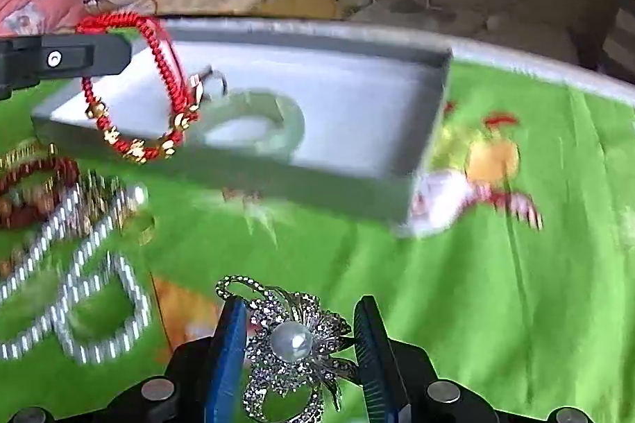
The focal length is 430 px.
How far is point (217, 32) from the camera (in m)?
0.371
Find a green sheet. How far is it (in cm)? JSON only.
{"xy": [617, 315], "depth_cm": 15.5}
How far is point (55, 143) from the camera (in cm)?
29.0
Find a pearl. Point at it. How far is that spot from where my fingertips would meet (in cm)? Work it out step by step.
Where the fingertips would meet: pixel (303, 323), depth ≈ 12.9 cm
Pearl: pixel (289, 340), depth ≈ 11.2 cm
Forward = object depth - fingertip depth = 11.2 - 12.9 = -1.7 cm
Right of the fingertips ≈ -0.4 cm
Down from the fingertips ≈ 0.0 cm
Total distance = √(forward² + right² + down²) = √((-1.7)² + (-0.4)² + 0.0²) = 1.7 cm
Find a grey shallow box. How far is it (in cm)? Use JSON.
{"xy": [366, 90], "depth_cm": 31.4}
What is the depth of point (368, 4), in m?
0.975
